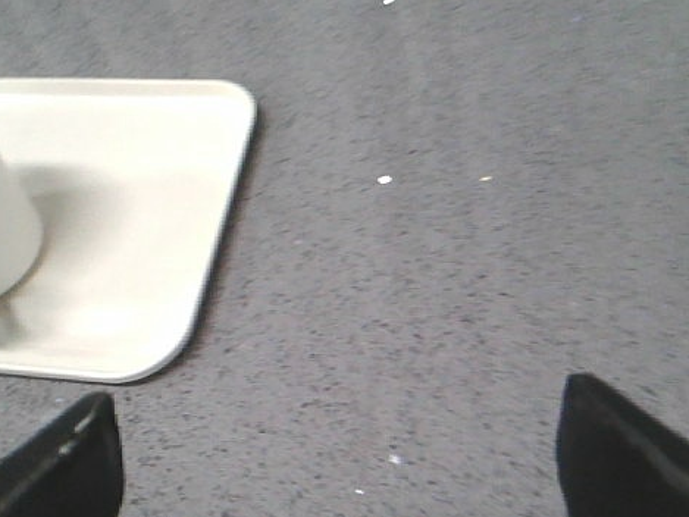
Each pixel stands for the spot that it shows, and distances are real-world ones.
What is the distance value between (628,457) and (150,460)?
0.274 meters

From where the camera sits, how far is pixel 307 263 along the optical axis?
38.7 cm

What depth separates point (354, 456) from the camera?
320 millimetres

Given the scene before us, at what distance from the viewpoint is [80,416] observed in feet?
0.339

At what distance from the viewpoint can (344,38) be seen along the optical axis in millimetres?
505

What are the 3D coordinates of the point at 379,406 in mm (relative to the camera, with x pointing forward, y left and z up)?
(333, -16, -67)

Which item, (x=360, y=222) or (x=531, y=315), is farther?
(x=360, y=222)

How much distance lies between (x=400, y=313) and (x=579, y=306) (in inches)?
3.40

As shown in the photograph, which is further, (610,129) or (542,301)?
(610,129)

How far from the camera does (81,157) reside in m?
0.455

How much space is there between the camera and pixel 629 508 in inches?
3.68

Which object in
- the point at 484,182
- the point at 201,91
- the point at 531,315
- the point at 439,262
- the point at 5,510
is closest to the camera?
the point at 5,510

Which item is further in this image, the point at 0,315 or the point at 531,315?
the point at 0,315

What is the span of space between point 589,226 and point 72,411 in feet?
1.070

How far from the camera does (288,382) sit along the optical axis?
1.132 ft

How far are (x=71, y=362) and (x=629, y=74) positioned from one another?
1.198 ft

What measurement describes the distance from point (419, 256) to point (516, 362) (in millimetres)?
77

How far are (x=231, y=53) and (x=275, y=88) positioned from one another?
54mm

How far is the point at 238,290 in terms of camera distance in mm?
381

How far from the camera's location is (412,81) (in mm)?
470

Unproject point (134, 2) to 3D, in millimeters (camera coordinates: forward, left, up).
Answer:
(563, 165, 201)

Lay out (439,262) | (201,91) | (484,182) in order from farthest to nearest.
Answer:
(201,91), (484,182), (439,262)

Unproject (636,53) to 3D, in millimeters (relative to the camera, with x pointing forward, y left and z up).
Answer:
(463, -186, 130)
